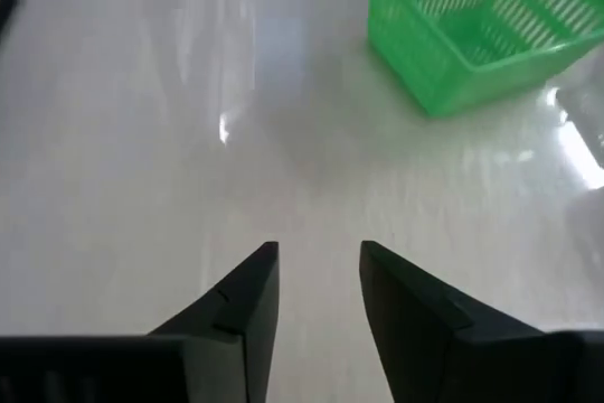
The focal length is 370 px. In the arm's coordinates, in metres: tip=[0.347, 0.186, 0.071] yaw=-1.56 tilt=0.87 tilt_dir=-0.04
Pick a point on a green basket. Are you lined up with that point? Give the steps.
Green basket: pixel (538, 29)
Going straight down, the gripper lands at: (306, 321)
Gap right in the picture ≈ 0.177 m
Gap up in the picture ≈ 0.213 m
Picture right, in the arm's axes = (cos(yaw), sin(yaw)) = (cos(-1.56), sin(-1.56)) = (0.011, -1.000)
Picture up, in the arm's axes = (-sin(yaw), cos(yaw)) = (1.000, 0.011)
Move = gap right × picture right + gap up × picture up = 0.177 × (0.011, -1.000) + 0.213 × (1.000, 0.011) = (0.215, -0.175) m
Goal = tip + move = (0.347, 0.186) + (0.215, -0.175) = (0.562, 0.011) m
Length of the move = √(0.215² + (-0.175)²) = 0.277 m
Lined up (within 0.02 m)? 0.277 ≥ 0.02, so no
